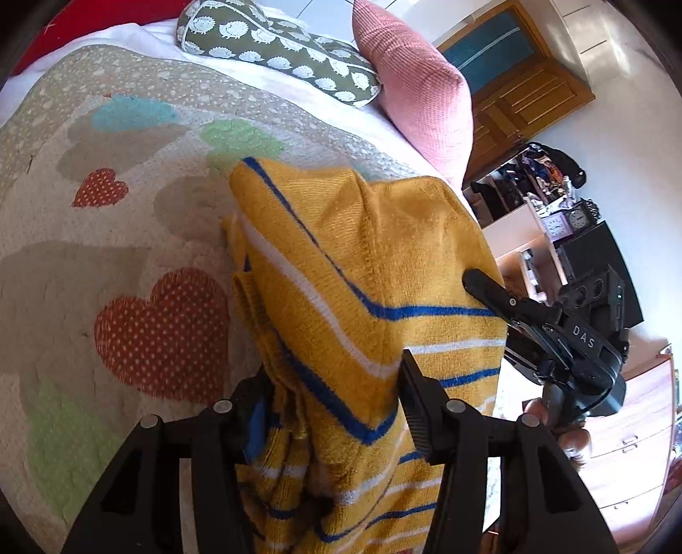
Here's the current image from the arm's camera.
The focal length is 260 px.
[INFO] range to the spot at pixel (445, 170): 56 centimetres
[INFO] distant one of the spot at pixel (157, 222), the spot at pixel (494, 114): the spot at pixel (494, 114)
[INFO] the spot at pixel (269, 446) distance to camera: 9 centimetres
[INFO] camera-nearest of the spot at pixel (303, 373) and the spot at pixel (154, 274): the spot at pixel (303, 373)
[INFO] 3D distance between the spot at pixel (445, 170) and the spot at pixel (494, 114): 244 centimetres
